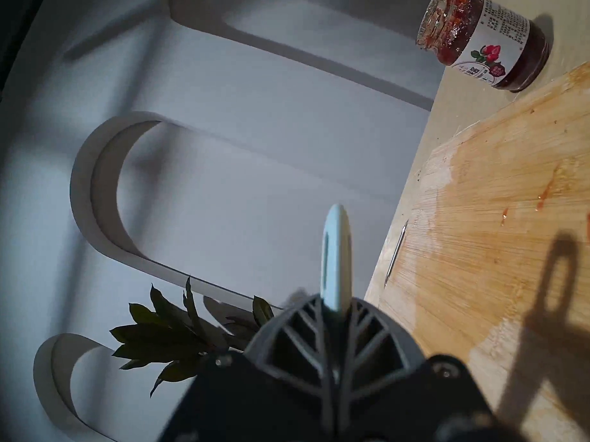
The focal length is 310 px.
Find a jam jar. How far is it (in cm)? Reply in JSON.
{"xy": [474, 34], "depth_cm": 20.1}
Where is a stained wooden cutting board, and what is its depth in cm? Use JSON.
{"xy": [574, 257], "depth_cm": 11.4}
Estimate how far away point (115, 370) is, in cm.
172.0
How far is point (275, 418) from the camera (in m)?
0.058
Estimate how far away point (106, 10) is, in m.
1.519
